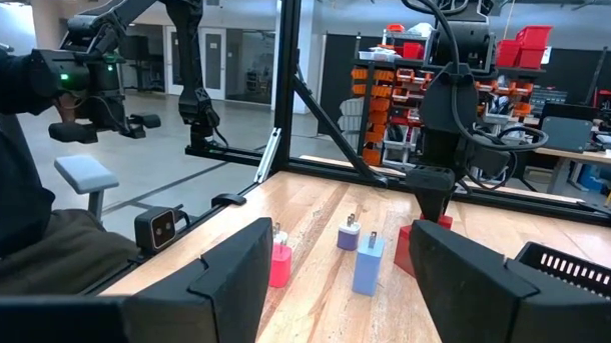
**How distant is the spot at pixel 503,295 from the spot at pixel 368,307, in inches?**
13.1 in

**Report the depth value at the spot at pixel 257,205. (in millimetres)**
613 mm

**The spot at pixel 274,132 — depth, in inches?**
30.6 in

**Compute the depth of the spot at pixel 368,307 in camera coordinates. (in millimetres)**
367 mm

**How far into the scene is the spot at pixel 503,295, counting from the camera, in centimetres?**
6.1 cm

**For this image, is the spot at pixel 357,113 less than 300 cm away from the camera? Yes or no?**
Yes

